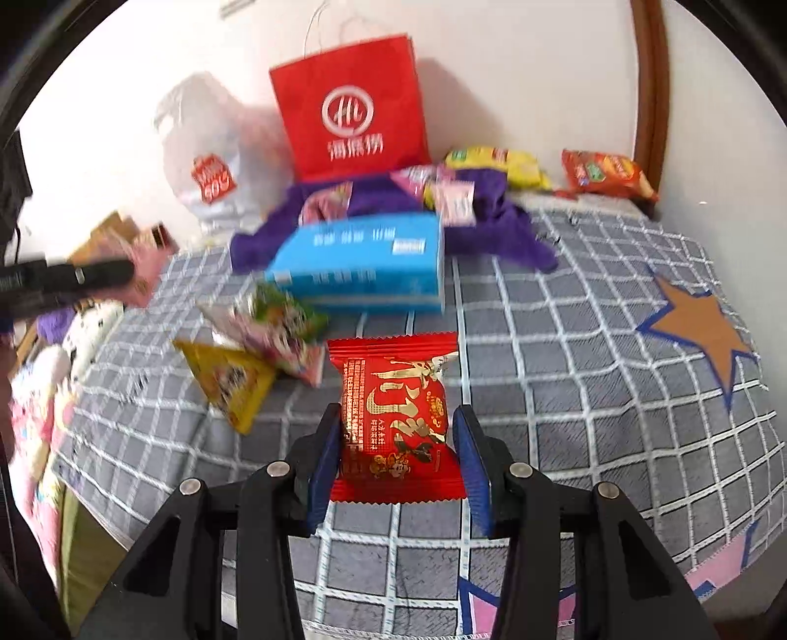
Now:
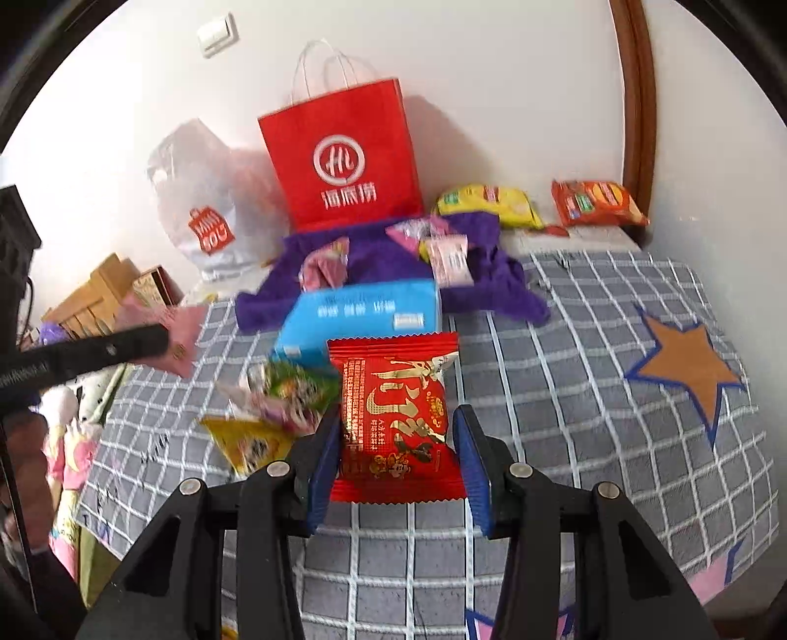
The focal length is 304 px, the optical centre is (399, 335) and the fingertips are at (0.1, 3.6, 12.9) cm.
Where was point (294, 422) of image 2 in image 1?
[276, 349]
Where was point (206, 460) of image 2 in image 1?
[181, 395]
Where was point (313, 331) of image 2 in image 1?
[306, 257]
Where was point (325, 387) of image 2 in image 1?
[315, 318]
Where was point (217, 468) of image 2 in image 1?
[191, 404]
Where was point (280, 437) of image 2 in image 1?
[260, 367]
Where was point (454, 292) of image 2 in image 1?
[458, 232]
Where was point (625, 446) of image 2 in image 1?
[641, 398]
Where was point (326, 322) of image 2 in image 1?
[322, 250]
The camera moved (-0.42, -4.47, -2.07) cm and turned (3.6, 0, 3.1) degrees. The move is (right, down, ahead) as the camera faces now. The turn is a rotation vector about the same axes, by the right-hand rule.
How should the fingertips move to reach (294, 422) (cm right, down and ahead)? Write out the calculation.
Same point in image 1: (276, 349)
Lens distortion: too large to triangulate
Estimated depth ≈ 24.1 cm
Right of the camera ≈ -9.0 cm
Down from the camera ≈ 7.4 cm
Offset = (right, down, depth) - fingertips = (-9.0, 7.4, 24.1) - (0.1, 3.6, 12.9) = (-9.1, 3.8, 11.2) cm
Between the fingers? no
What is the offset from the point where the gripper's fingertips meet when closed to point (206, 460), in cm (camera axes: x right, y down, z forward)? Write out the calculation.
Same point in image 1: (181, 395)
Lens distortion: too large to triangulate
Estimated depth ≈ 24.6 cm
Right of the camera ≈ -19.9 cm
Down from the camera ≈ 12.8 cm
Offset = (right, down, depth) - fingertips = (-19.9, 12.8, 24.6) - (0.1, 3.6, 12.9) = (-20.0, 9.2, 11.7) cm
Between the fingers? no
